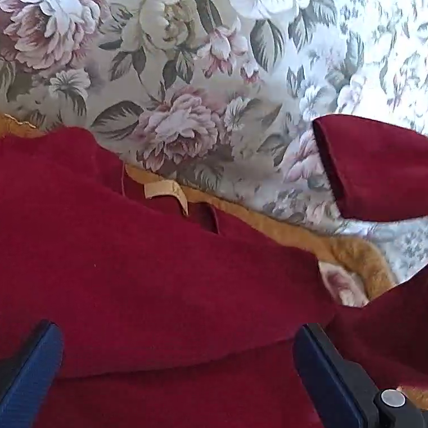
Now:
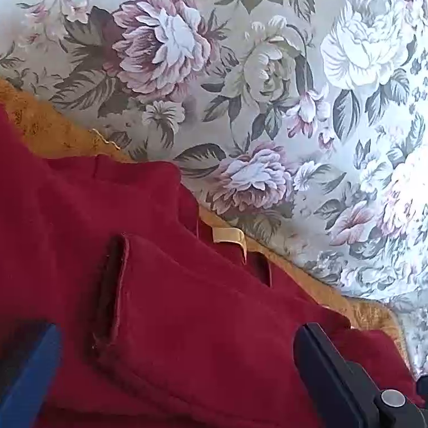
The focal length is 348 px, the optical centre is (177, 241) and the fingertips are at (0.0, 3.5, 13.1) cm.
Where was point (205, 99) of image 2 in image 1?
[106, 59]
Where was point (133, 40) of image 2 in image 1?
[21, 21]
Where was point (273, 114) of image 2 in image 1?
[182, 58]
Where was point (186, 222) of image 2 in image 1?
[111, 184]
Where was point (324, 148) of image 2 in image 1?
[249, 83]
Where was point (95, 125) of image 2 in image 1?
[7, 109]
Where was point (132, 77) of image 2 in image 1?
[29, 55]
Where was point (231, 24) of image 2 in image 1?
out of view
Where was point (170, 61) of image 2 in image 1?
[61, 30]
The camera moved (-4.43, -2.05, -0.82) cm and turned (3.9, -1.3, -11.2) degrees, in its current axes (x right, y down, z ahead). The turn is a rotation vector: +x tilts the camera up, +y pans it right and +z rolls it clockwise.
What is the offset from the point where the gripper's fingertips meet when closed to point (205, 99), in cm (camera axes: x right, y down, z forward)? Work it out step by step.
Same point in image 1: (106, 59)
Lens distortion: too large to triangulate
Depth ≈ 25.6 cm
Right of the camera ≈ 2.1 cm
Down from the camera ≈ -11.1 cm
Offset = (right, down, depth) - fingertips = (2.1, -11.1, 25.6) - (0.0, 3.5, 13.1) = (2.1, -14.6, 12.5) cm
Would closing now pinch that exact spot? no
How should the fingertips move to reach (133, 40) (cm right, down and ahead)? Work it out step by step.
Same point in image 1: (21, 21)
Lens distortion: too large to triangulate
Depth ≈ 21.5 cm
Right of the camera ≈ -3.2 cm
Down from the camera ≈ -14.2 cm
Offset = (right, down, depth) - fingertips = (-3.2, -14.2, 21.5) - (0.0, 3.5, 13.1) = (-3.2, -17.7, 8.4) cm
Would closing now pinch that exact spot? no
